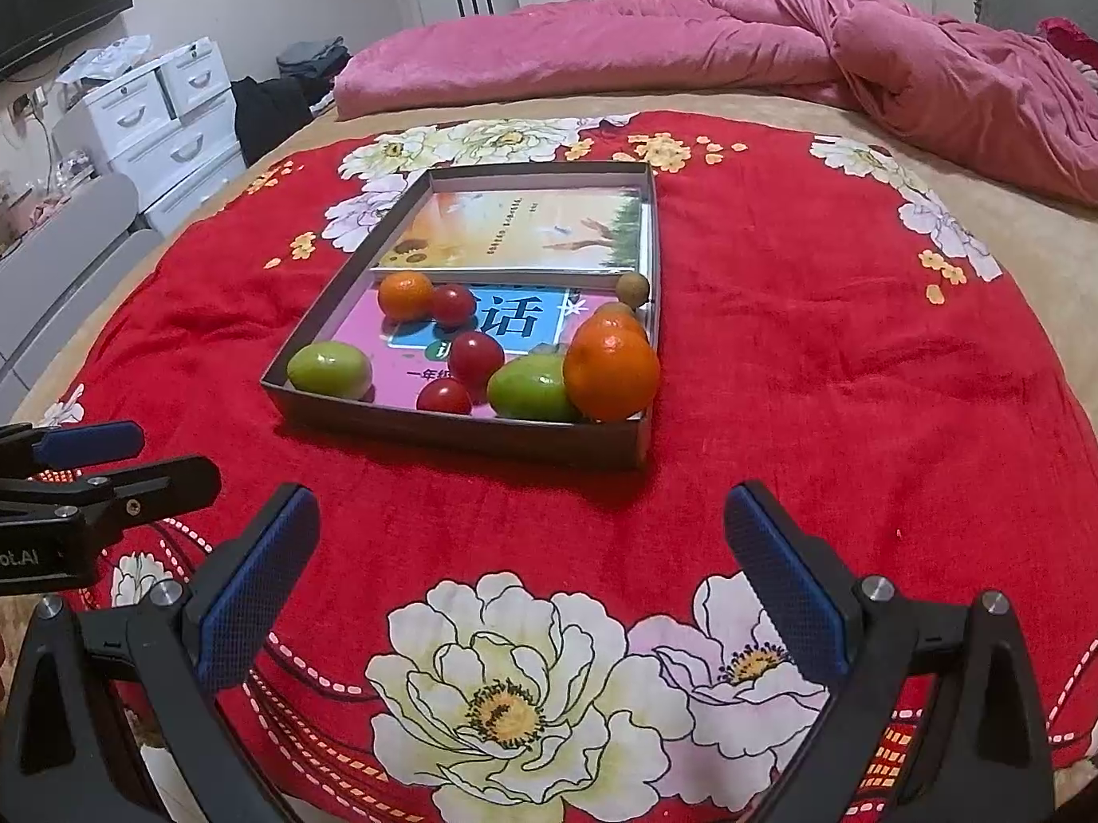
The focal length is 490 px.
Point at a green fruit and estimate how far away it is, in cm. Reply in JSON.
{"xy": [328, 367], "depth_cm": 26.2}
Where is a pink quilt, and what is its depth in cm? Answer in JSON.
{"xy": [899, 68], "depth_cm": 40.7}
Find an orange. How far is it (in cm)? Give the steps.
Position in the image: (403, 295)
Opposite edges: (377, 296), (432, 296)
Size in pixels = 432 - 377 = 55 px
Physical size ~ 3.9 cm
Distance = focal length * physical size / size in pixels = 490 * 3.9 / 55 = 34.7 cm
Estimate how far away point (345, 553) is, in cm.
21.7
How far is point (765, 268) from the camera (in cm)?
31.8
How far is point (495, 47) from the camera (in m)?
0.76
